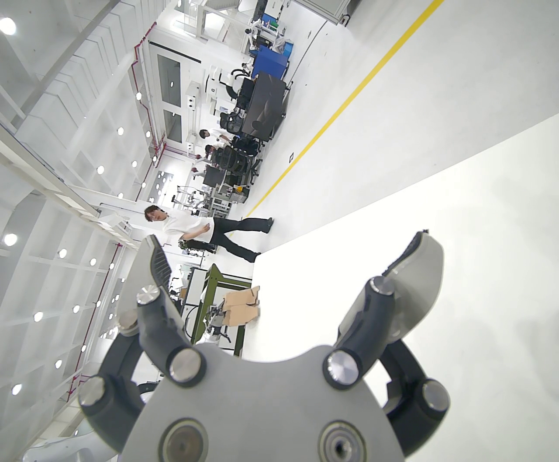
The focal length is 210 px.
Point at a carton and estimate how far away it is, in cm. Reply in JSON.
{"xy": [239, 308], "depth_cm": 82.1}
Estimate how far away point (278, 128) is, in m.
3.254
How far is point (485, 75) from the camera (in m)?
0.784
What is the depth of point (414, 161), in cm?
101.7
